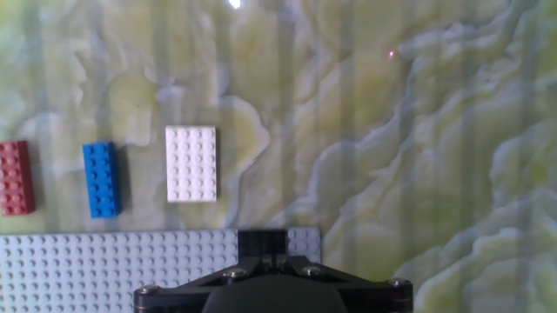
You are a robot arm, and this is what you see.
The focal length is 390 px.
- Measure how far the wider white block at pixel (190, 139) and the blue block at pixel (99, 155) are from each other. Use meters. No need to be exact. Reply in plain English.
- The distance is about 0.06 m.
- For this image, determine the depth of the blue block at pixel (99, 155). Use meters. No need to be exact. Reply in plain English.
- That's 0.25 m.
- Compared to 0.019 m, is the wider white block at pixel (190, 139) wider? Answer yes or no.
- Yes
